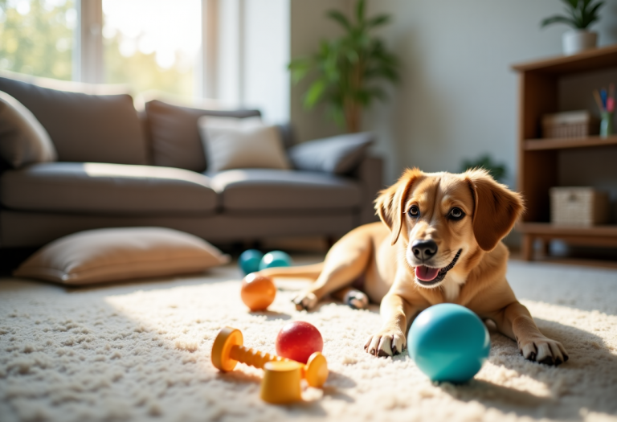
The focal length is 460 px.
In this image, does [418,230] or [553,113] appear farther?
[553,113]

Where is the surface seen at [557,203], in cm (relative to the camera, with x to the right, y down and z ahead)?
(187, -5, 348)

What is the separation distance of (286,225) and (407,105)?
244cm

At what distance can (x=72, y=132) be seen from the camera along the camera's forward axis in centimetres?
359

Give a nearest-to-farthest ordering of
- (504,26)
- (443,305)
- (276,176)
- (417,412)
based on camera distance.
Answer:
(417,412)
(443,305)
(276,176)
(504,26)

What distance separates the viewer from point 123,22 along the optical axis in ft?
16.6

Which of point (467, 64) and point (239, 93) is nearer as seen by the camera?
point (467, 64)

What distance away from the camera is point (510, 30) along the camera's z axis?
170 inches

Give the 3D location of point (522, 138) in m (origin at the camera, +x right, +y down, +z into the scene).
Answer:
(1.65, -0.56, 3.57)

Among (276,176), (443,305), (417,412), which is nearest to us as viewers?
(417,412)

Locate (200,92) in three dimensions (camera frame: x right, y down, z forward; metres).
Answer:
(-1.34, -1.47, 5.73)

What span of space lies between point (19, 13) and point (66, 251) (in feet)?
10.8

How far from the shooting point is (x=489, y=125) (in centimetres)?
452

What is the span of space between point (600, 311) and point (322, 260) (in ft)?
6.60

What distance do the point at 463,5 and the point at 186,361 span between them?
183 inches

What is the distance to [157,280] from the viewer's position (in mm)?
2562

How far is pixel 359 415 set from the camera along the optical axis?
0.96 metres

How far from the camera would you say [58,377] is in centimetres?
112

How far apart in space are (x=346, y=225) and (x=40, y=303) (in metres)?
2.48

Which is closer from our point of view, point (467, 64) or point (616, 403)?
point (616, 403)

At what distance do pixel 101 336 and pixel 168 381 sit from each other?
49cm

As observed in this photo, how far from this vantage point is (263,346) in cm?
142

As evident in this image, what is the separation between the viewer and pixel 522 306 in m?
1.56
